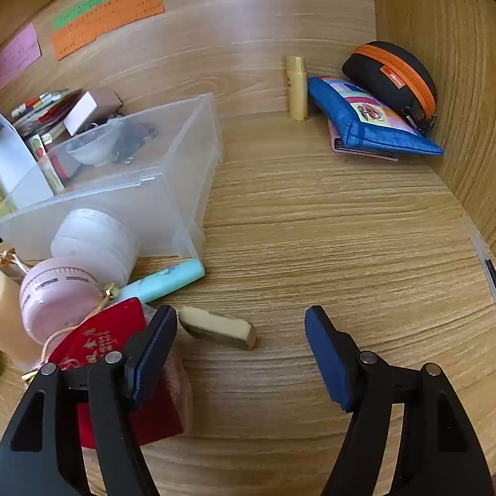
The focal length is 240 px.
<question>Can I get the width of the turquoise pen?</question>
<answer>16mm.</answer>
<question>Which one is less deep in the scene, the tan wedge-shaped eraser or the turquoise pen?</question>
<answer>The tan wedge-shaped eraser.</answer>
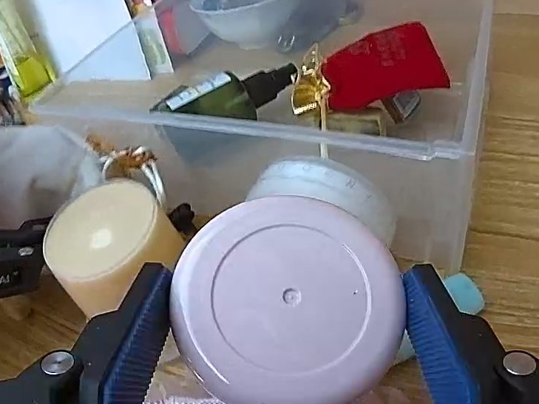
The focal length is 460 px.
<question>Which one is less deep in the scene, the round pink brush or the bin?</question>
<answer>The round pink brush.</answer>
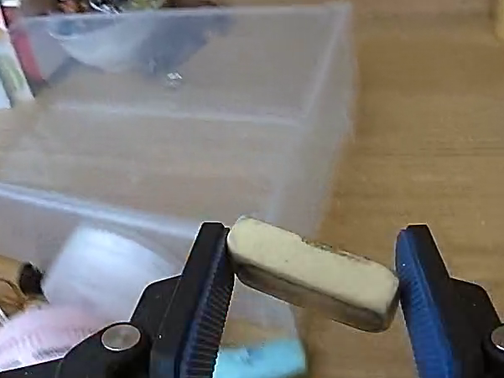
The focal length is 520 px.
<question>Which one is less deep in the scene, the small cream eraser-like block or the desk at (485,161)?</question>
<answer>The small cream eraser-like block.</answer>
